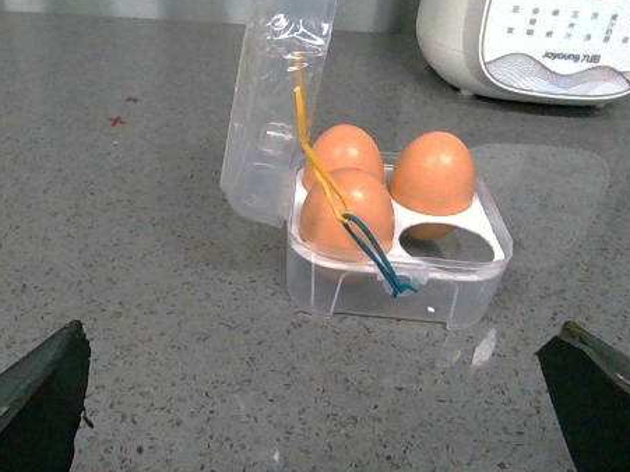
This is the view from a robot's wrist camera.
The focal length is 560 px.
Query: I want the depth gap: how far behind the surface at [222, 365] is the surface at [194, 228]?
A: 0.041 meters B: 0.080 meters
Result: B
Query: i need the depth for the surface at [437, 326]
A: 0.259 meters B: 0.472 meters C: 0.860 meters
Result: A
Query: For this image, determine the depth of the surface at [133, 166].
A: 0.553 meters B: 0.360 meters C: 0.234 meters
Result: B
